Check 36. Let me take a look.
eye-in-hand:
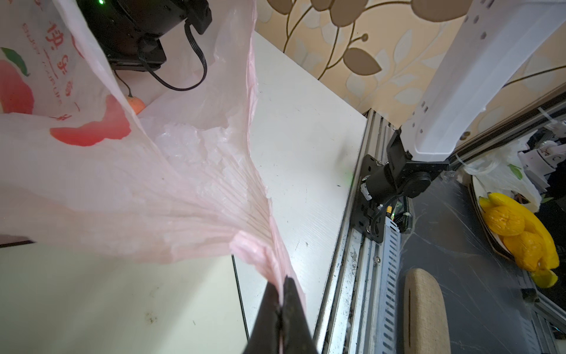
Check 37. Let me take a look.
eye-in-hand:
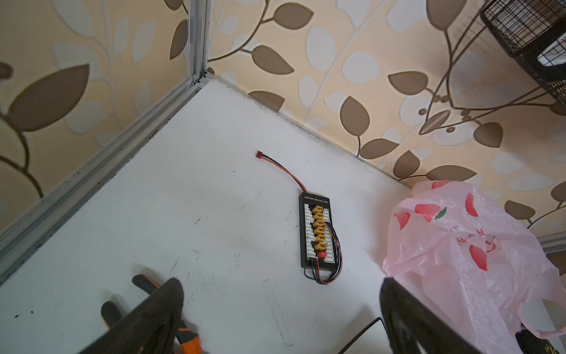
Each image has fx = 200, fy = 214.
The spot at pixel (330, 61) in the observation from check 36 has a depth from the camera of 23.3 in.
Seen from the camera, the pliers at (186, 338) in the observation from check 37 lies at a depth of 9.4 in.
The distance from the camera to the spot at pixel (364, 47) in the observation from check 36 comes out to 21.1 in.
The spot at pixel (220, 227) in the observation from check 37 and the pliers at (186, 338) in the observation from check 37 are 5.6 in apart.
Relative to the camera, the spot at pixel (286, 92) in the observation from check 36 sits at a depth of 18.9 in.
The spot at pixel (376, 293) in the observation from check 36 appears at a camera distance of 12.6 in.
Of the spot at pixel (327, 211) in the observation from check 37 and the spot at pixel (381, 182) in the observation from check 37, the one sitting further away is the spot at pixel (381, 182) in the observation from check 37.
